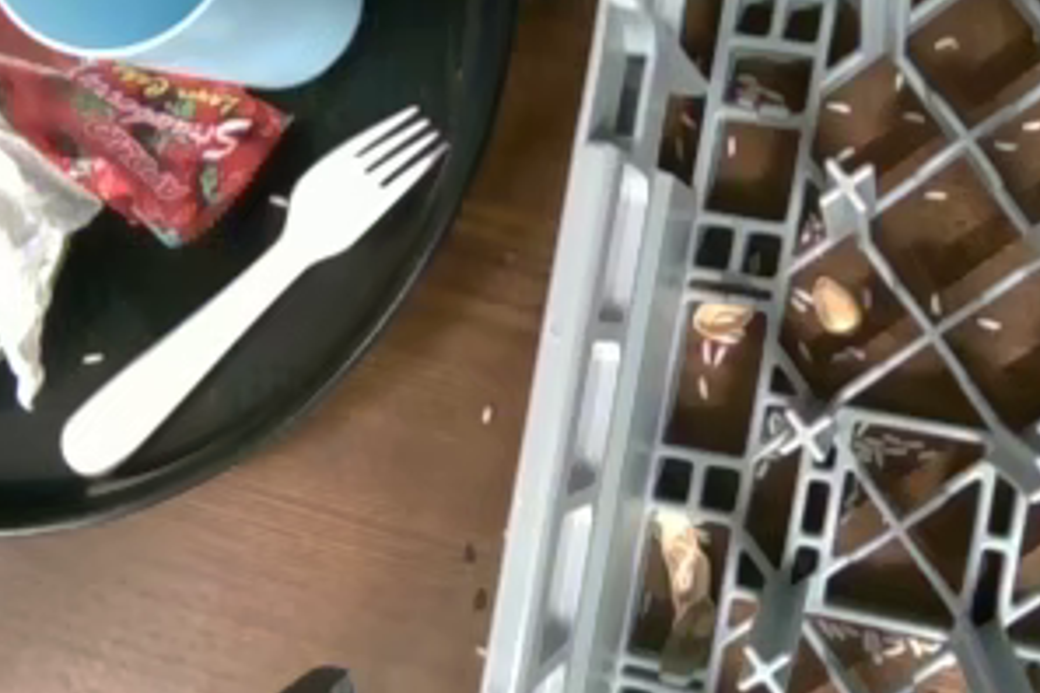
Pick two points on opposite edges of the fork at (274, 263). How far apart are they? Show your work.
Physical size ≈ 16.1 cm
Edge pixels: (71, 467), (423, 115)
Apparent size = sqrt((423 - 71)^2 + (467 - 115)^2) = 498 px
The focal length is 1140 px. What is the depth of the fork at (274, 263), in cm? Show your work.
Depth = focal length * physical size / apparent size = 1140 * 16.1 / 498 = 36.9 cm
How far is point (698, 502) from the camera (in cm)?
32.2
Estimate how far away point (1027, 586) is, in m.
0.31
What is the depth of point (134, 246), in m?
0.37
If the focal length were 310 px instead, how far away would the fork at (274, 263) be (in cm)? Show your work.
Depth = focal length * physical size / apparent size = 310 * 16.1 / 498 = 10.0 cm
